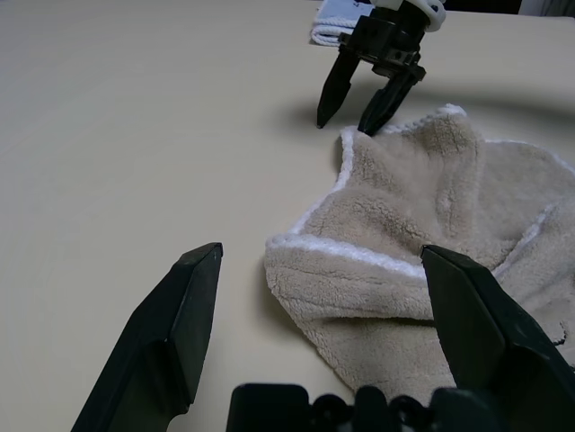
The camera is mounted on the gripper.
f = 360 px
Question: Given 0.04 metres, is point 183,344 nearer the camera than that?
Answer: no

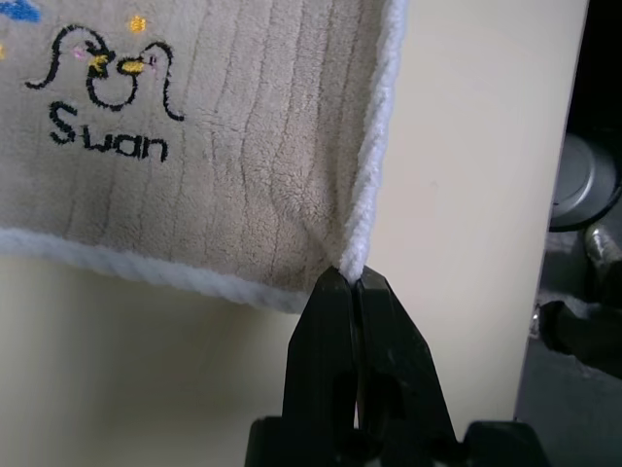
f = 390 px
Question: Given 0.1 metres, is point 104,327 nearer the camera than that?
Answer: no

